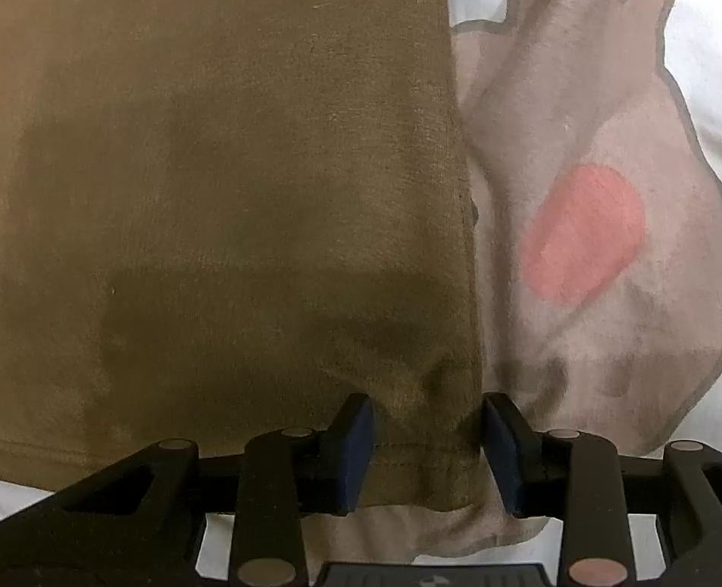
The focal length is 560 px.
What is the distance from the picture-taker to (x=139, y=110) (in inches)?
6.27

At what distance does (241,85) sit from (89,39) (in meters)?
0.07

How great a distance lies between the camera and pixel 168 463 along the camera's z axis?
85mm

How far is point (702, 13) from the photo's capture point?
15.3 cm

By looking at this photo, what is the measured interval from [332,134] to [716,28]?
0.14m

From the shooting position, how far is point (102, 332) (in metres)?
0.16

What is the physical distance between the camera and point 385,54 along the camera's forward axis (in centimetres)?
14.4

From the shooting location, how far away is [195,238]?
15.4 centimetres

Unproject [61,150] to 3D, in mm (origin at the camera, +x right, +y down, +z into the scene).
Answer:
(-102, -47, 166)

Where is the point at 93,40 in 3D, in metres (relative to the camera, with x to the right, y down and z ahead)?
(-0.096, -0.086, 0.166)

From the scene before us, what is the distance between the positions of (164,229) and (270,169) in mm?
36

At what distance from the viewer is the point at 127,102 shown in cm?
16.1

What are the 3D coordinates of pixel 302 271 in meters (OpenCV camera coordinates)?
(-0.015, -0.006, 0.147)

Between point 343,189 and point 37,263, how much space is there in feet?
0.35

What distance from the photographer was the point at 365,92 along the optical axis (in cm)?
14.5

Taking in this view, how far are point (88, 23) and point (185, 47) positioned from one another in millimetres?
49

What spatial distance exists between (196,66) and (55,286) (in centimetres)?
8.2

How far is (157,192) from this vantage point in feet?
0.51
